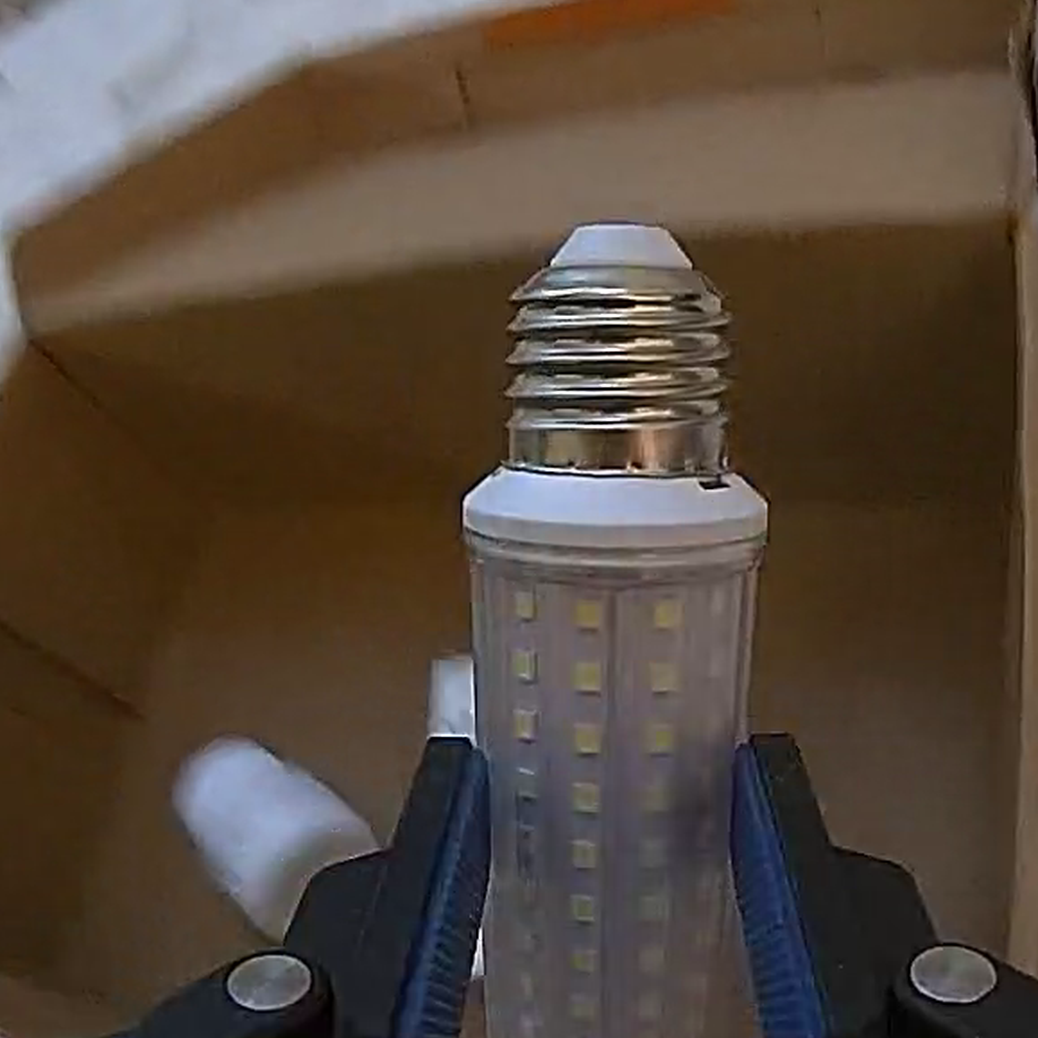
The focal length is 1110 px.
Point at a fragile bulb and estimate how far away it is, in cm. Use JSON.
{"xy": [614, 717], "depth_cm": 11.5}
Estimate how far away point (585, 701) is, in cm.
11.5
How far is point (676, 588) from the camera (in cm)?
11.2
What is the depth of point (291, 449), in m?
0.327
